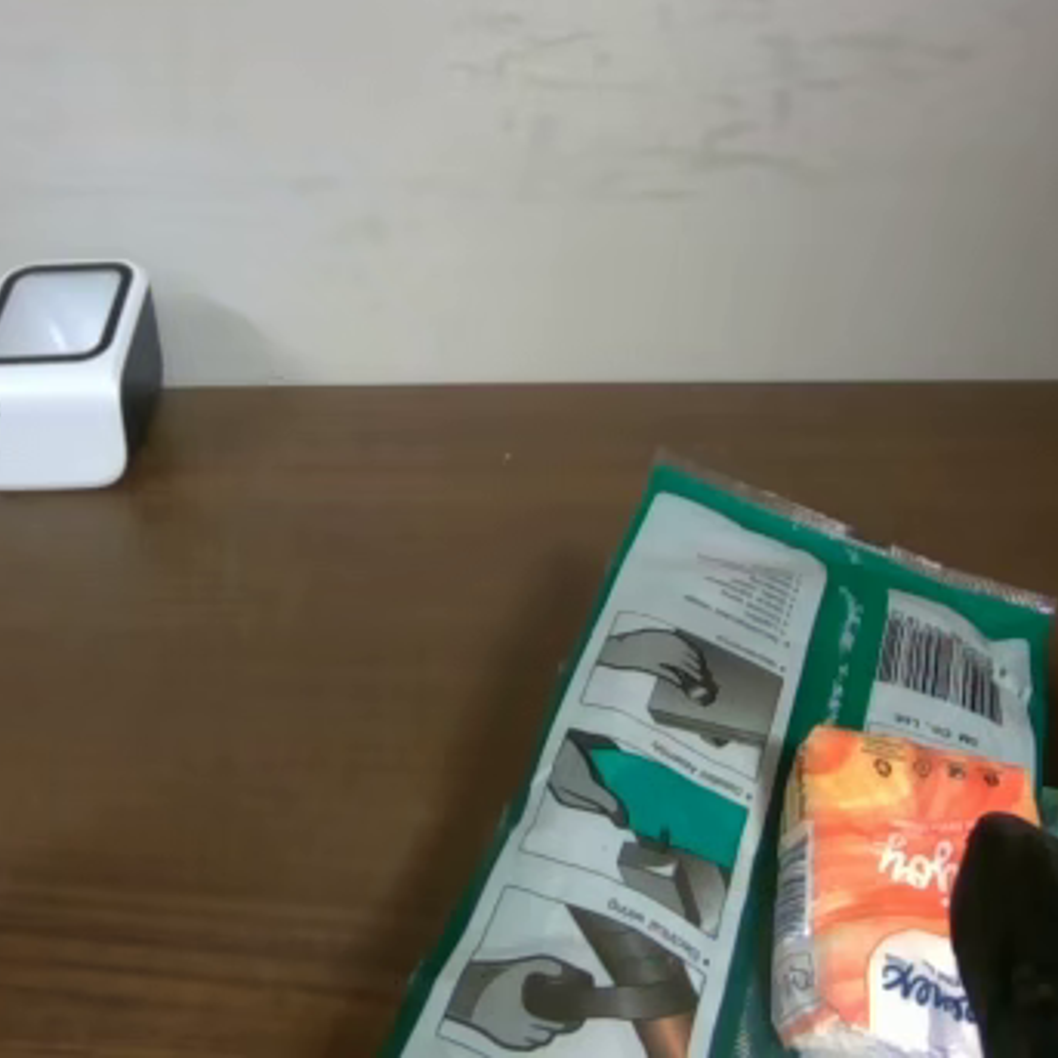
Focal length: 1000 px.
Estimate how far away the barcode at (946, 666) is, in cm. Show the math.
Actual span ≈ 3.4 cm
Edges: (884, 644), (994, 684)
Span in pixels = √((994 - 884)² + (684 - 644)²) = 117 px
Depth = focal length · actual span / span in pixels = 1000 · 3.4 / 117 = 29.1 cm
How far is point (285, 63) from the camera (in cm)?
54.5
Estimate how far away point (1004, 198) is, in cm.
55.4
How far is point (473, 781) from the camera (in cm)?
33.4
